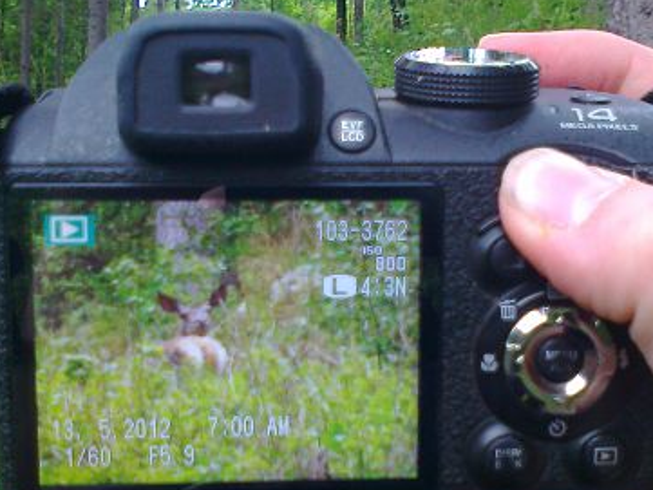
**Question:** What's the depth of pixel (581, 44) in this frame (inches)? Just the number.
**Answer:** 11.3

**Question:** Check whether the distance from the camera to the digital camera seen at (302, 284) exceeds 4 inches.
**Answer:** yes

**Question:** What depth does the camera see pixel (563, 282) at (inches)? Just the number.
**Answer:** 8.6

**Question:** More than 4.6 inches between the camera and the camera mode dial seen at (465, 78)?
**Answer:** yes

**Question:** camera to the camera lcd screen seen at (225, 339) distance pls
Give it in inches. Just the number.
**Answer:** 8.7

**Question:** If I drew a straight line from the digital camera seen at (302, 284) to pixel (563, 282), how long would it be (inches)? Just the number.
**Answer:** 1.6

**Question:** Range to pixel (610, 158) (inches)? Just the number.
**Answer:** 8.8

